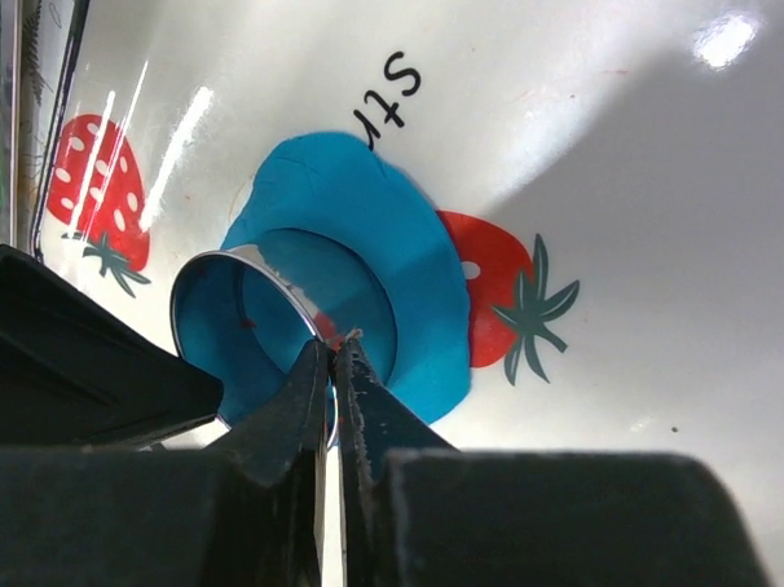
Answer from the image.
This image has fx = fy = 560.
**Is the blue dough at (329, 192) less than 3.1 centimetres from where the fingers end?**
no

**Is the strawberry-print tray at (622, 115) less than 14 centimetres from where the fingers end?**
yes

